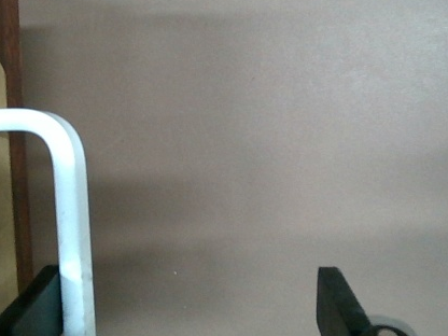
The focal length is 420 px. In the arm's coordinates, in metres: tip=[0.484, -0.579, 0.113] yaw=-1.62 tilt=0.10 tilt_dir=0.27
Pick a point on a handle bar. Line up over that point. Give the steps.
Handle bar: pixel (74, 227)
Spot straight below the gripper: (212, 226)
Gap right in the image ≈ -0.037 m
Gap up in the image ≈ 0.032 m
Image right, in the arm's axes = (cos(yaw), sin(yaw)) = (cos(-1.62), sin(-1.62)) = (-0.049, -0.999)
Image up, in the arm's axes = (-sin(yaw), cos(yaw)) = (0.999, -0.049)
Move = gap right · image right + gap up · image up = -0.037 · (-0.049, -0.999) + 0.032 · (0.999, -0.049) = (0.034, 0.035) m
Target = tip + move = (0.484, -0.579) + (0.034, 0.035) = (0.518, -0.544) m
Distance to move = √(0.034² + 0.035²) = 0.049 m
Lined up before the move (within 0.02 m)? 0.049 ≥ 0.02, so no
